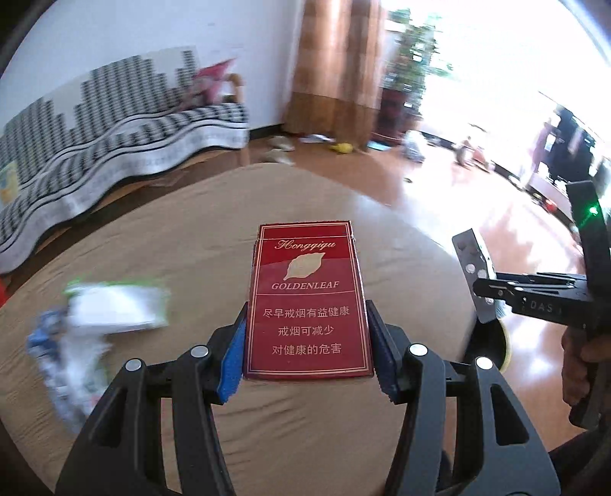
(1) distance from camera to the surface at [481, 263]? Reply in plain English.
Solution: Maybe 186 millimeters.
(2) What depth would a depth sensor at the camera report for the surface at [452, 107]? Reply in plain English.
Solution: 2135 millimeters or so.
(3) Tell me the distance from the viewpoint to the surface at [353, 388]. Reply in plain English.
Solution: Depth: 181 millimeters.
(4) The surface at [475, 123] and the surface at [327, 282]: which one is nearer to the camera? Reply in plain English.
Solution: The surface at [327, 282] is nearer the lens.
